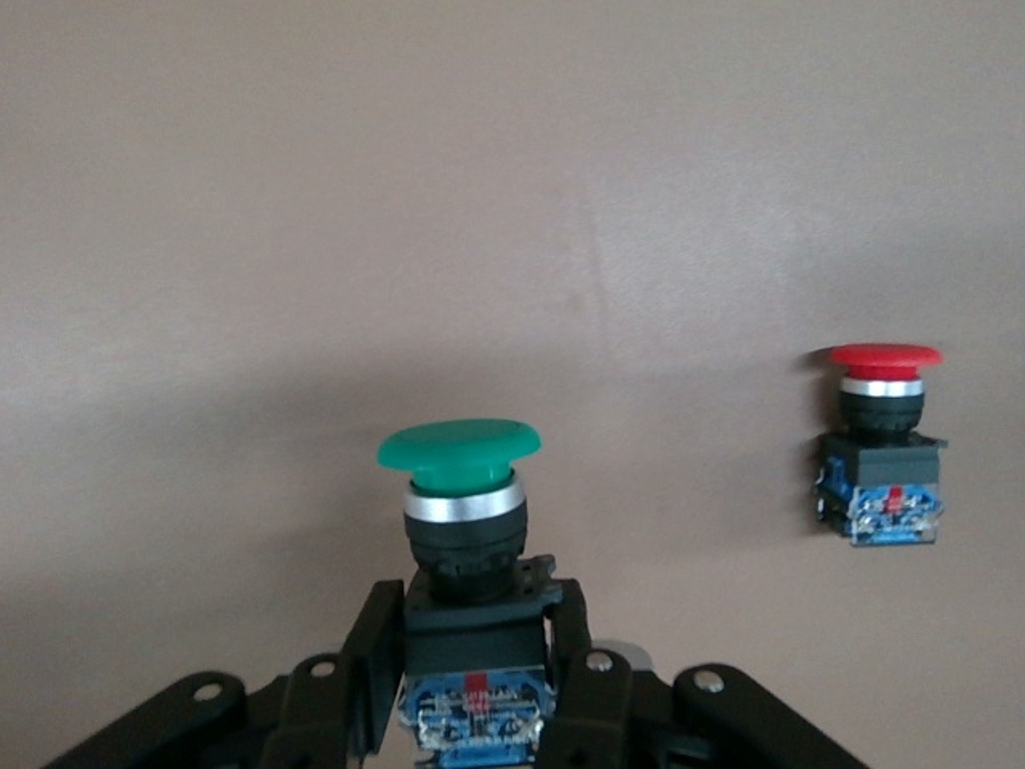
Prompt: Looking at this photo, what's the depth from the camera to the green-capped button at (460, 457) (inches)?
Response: Looks like 5.4 inches.

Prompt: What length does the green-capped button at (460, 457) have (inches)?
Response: 1.3 inches.

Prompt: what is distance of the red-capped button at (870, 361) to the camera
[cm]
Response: That's 23.0 centimetres.

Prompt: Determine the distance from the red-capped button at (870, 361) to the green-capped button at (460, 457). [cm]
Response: 17.4 centimetres

